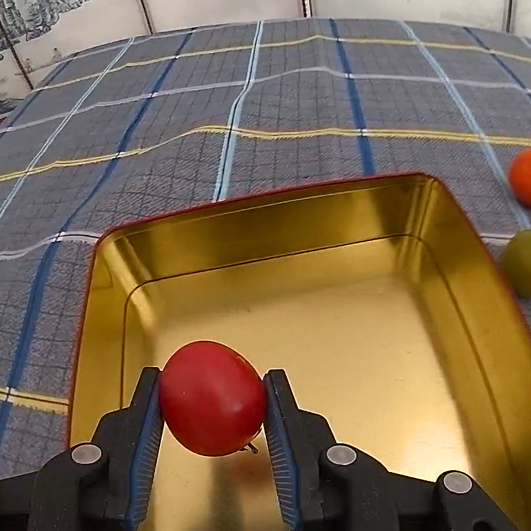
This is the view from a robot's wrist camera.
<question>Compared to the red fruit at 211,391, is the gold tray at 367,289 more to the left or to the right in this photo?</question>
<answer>Right</answer>
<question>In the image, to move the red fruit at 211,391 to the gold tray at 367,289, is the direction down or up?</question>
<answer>Up</answer>
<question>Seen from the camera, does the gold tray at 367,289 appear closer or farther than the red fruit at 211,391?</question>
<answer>Farther</answer>
